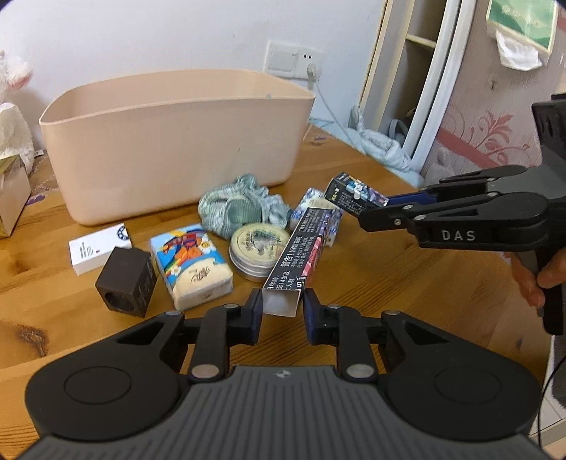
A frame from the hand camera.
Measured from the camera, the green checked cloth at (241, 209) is 9.1 inches away.
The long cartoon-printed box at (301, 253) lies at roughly 6.7 inches from the camera.
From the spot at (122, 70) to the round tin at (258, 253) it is 17.2 inches.
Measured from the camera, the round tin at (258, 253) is 8.2 inches away.
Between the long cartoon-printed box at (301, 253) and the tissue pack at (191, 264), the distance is 3.2 inches.
